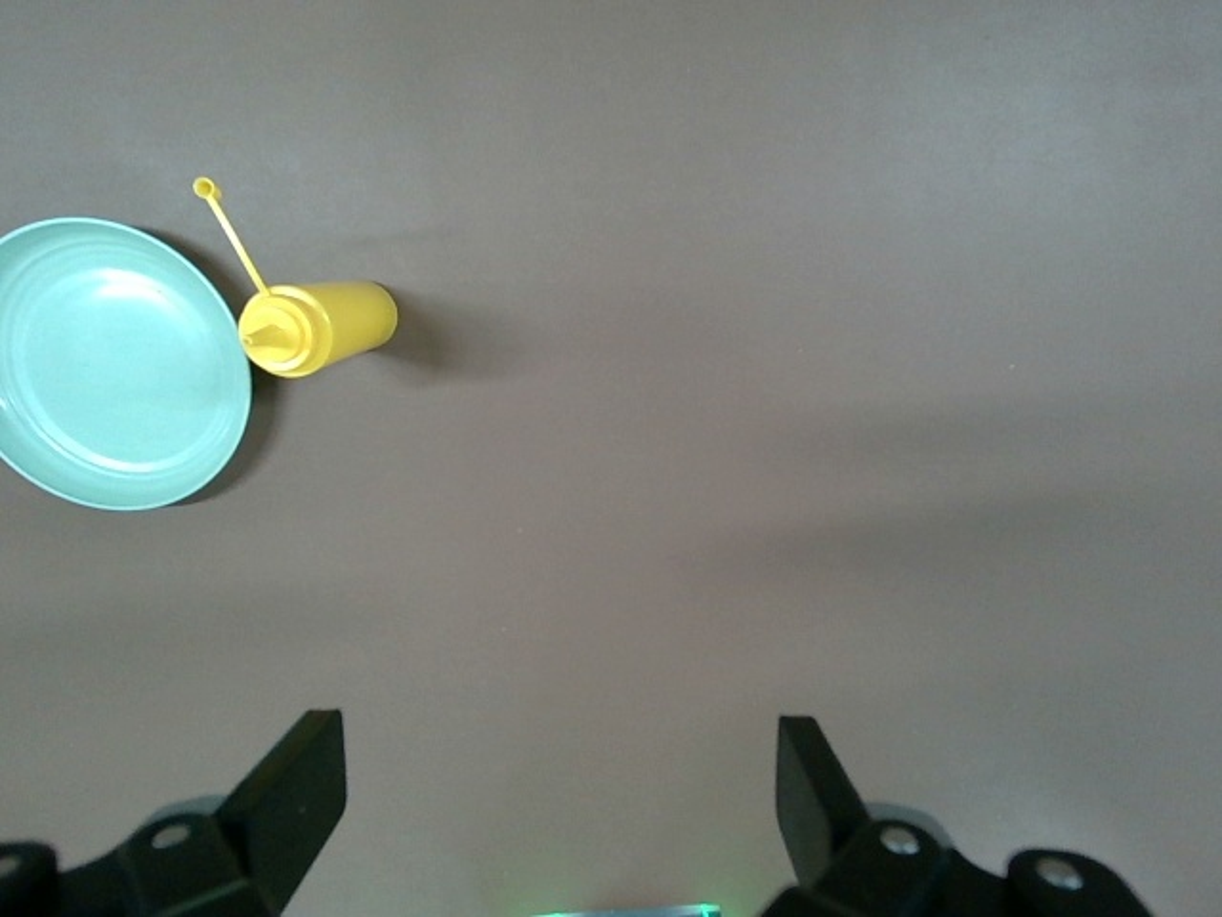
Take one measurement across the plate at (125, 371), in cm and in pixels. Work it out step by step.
Physical span ≈ 19.5 cm
Edge pixels: (126, 226), (126, 509)
Span in pixels = 509 - 226 = 283 px
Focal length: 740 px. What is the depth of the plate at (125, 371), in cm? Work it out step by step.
Distance = focal length × physical span / span in pixels = 740 × 19.5 / 283 = 51.0 cm
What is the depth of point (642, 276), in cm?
51.3
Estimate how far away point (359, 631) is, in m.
0.57
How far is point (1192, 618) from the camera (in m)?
0.58
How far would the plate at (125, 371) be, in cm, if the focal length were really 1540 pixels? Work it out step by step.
Distance = focal length × physical span / span in pixels = 1540 × 19.5 / 283 = 106.1 cm
